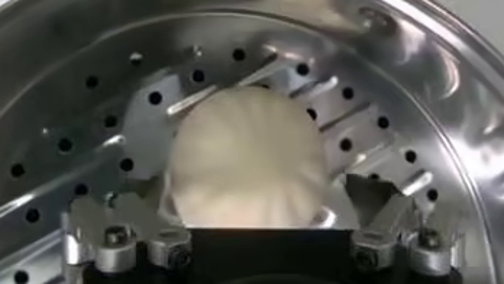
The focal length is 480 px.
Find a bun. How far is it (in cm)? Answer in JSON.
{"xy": [244, 163], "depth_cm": 23.3}
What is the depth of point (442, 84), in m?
0.220
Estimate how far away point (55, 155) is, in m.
0.233
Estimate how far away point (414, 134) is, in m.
0.245
